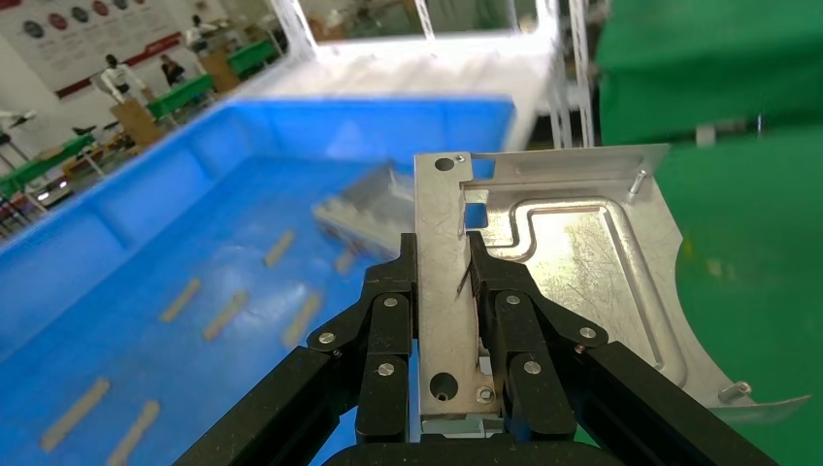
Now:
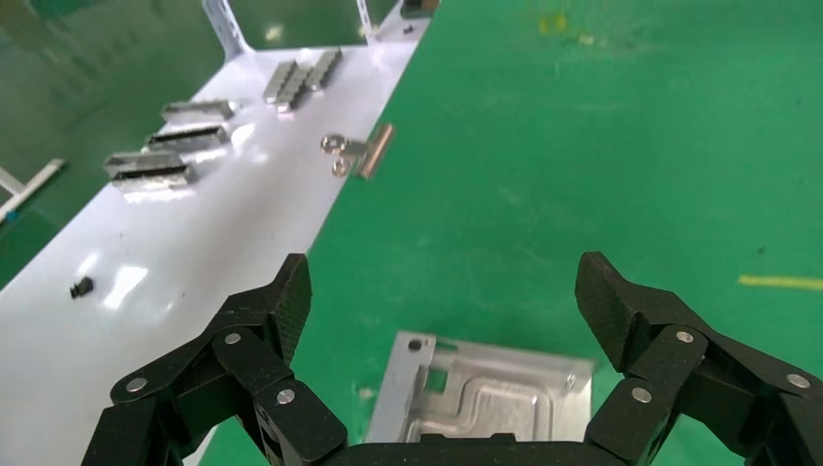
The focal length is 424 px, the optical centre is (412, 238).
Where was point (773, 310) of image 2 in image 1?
out of view
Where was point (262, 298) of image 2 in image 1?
on the gripper
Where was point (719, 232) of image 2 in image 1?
out of view
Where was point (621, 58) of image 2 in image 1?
[778, 298]
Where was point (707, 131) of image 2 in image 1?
out of view
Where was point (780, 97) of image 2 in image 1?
out of view
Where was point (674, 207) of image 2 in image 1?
out of view
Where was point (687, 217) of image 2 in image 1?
out of view
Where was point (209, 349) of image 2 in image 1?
on the gripper
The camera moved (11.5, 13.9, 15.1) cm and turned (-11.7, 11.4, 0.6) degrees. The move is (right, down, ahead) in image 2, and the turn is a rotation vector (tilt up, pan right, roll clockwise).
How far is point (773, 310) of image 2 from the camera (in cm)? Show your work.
Same point in image 1: out of view, so can't triangulate
Depth by eye ≈ 24.6 cm
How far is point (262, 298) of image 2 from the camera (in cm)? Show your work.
Same point in image 1: it moves with the camera, so can't triangulate
Depth by eye ≈ 12.6 cm
